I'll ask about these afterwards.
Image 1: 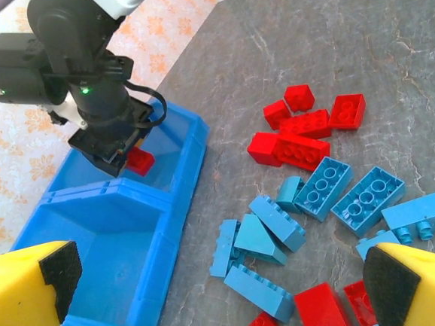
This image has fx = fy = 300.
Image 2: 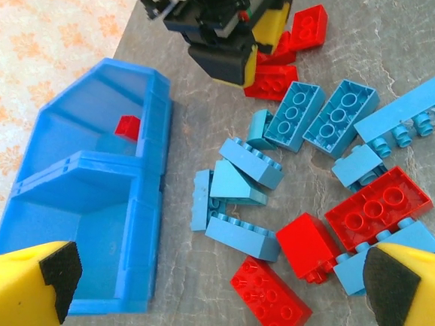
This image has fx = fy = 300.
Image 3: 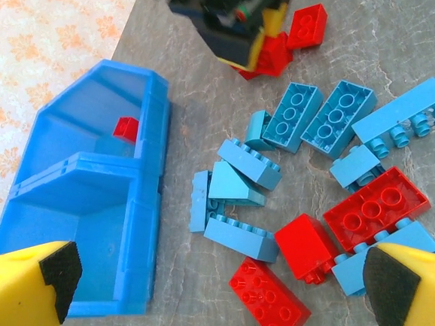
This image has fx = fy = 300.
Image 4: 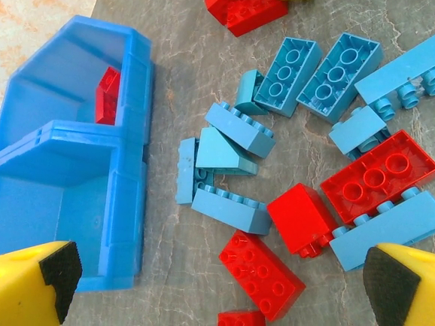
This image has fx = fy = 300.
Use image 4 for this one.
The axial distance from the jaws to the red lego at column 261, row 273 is 87 mm.
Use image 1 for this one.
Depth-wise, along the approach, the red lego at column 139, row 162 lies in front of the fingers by 322 mm.
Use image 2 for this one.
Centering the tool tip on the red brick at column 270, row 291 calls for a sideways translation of 39 mm right.
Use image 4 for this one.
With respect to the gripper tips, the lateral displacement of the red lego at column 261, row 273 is 29 mm right.
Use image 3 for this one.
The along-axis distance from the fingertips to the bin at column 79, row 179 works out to 231 mm.
